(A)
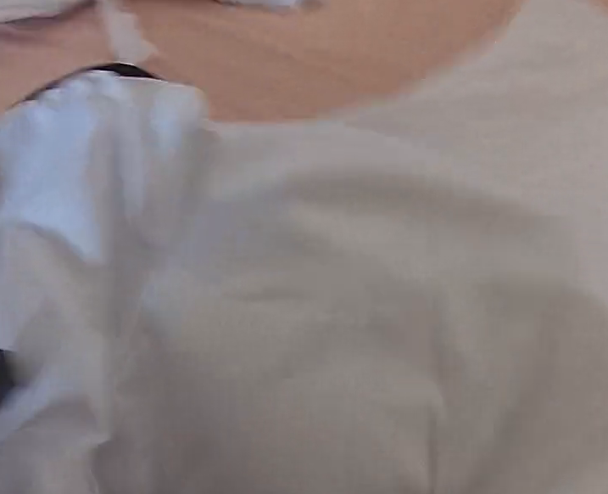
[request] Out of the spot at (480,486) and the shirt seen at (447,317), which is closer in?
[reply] The spot at (480,486)
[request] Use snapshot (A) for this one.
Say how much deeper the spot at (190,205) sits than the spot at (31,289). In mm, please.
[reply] Around 26mm
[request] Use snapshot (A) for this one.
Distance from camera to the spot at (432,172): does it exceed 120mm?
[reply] Yes
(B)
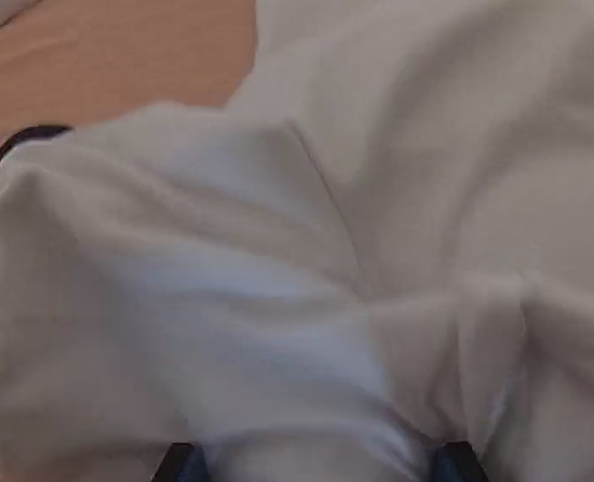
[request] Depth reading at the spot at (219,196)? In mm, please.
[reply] Around 104mm
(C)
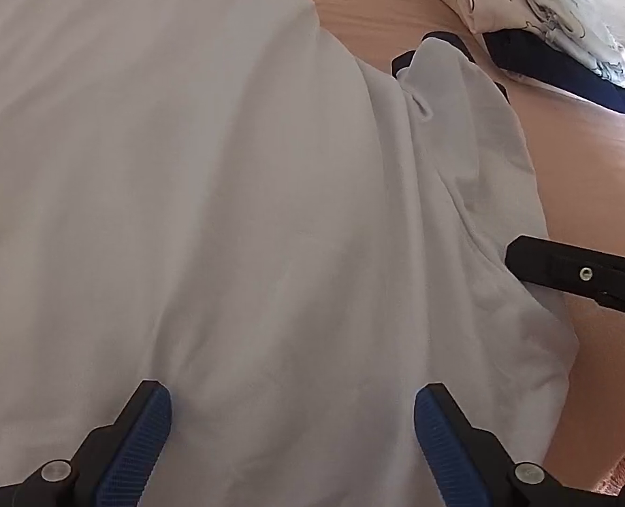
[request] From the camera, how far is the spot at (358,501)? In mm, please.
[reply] Around 109mm
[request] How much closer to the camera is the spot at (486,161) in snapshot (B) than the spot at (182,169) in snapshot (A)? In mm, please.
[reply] 57mm
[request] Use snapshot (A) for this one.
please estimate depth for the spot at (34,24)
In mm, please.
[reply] Around 297mm
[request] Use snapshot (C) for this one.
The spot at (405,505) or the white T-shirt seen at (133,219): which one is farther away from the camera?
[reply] The white T-shirt seen at (133,219)
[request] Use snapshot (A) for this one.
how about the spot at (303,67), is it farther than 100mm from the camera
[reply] Yes
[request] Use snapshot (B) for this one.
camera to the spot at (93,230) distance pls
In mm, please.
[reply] Around 94mm
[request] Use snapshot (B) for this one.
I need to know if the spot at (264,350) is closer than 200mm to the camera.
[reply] Yes
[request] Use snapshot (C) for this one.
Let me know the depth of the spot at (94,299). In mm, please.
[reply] Around 117mm
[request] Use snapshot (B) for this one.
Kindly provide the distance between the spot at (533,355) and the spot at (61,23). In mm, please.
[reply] Around 182mm
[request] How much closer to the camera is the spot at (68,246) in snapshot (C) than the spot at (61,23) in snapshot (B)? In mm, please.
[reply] 41mm
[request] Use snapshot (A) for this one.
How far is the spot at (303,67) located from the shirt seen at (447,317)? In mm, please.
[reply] Around 154mm
